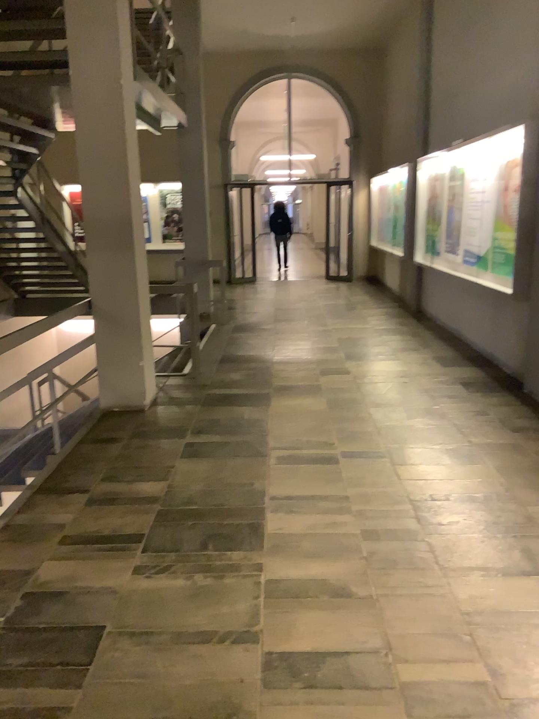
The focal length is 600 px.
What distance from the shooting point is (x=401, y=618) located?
7.40 feet

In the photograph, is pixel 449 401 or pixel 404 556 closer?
pixel 404 556

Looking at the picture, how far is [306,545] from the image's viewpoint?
9.12ft

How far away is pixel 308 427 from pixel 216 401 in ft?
3.14

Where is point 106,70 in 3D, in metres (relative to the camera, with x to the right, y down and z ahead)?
(-1.15, -2.00, 4.25)

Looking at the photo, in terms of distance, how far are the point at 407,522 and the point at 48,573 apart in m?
1.69

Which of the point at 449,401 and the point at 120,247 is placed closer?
the point at 120,247

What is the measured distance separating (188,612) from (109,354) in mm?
2770

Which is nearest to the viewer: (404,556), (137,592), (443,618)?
(443,618)

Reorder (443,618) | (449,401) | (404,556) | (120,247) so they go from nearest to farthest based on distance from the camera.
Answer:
(443,618), (404,556), (120,247), (449,401)

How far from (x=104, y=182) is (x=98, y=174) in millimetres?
76

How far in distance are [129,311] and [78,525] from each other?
2.02 m

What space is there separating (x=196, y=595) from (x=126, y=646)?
0.36 meters

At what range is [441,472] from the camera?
3531 millimetres

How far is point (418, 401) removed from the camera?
4816 millimetres

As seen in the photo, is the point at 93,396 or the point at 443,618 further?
the point at 93,396

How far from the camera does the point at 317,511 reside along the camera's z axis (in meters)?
3.10

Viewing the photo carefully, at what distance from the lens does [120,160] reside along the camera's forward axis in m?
4.37

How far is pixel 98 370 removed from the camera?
190 inches

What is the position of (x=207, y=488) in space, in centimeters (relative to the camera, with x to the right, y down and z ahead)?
(-34, 78, 338)

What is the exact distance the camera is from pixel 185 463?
147 inches

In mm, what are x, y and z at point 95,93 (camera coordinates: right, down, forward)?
(-1249, -1869, 4320)

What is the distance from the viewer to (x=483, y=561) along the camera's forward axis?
262cm
